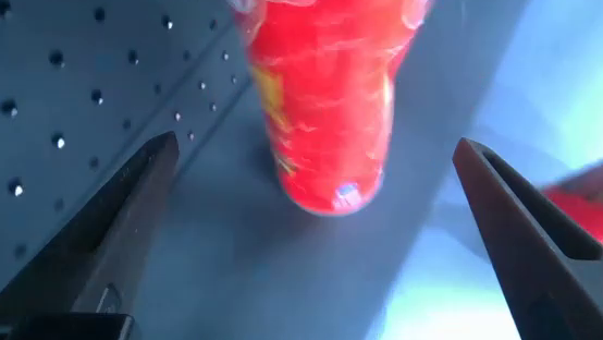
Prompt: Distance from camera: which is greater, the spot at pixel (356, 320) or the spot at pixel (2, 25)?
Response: The spot at pixel (356, 320)

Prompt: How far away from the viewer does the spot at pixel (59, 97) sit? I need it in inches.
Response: 5.5 inches

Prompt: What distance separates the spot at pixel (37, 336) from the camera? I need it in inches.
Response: 2.3 inches

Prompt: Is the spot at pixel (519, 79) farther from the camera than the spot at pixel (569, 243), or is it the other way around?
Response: The spot at pixel (519, 79)

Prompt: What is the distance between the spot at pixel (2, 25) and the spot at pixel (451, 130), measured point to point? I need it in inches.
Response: 9.2 inches

